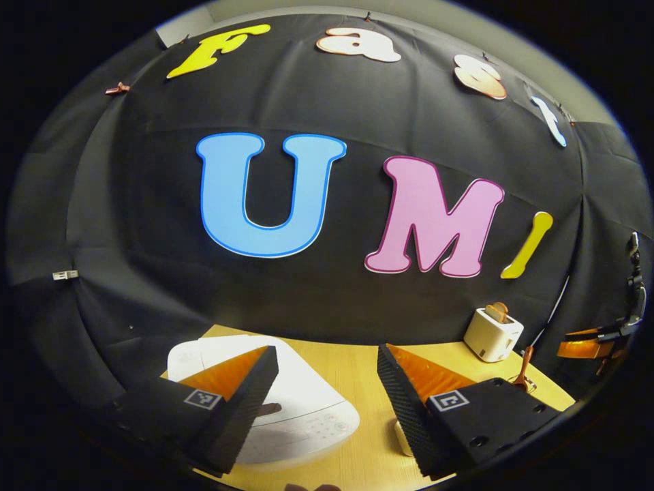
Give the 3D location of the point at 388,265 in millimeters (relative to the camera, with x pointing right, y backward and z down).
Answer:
(153, -522, 56)

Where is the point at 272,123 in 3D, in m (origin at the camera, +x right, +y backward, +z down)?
(-0.119, -0.400, -0.307)

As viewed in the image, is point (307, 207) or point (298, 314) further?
point (298, 314)

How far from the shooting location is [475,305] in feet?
1.940

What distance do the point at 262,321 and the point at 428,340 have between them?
0.576 metres

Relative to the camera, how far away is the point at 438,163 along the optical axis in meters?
0.429

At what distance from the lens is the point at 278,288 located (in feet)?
1.794

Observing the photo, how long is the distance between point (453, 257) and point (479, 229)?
0.114 metres

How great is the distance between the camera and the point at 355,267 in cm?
52.6

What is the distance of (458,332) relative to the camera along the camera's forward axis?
0.646 m

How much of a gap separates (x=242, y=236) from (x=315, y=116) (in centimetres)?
34.9

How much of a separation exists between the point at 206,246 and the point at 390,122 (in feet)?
1.820

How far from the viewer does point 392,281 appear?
54.5 centimetres

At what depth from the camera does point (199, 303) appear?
566 mm

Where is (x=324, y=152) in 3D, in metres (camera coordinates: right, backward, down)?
(-0.005, -0.421, -0.223)

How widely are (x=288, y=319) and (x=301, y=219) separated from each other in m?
0.339

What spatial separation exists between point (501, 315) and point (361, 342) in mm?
495

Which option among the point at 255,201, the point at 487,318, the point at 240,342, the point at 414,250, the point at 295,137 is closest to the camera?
the point at 240,342

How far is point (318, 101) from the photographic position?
39.1 cm

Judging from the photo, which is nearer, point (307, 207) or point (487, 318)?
point (307, 207)

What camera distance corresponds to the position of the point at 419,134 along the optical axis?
412 mm

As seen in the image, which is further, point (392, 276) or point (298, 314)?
point (298, 314)

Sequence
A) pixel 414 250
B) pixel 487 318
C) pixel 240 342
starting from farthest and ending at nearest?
1. pixel 487 318
2. pixel 414 250
3. pixel 240 342
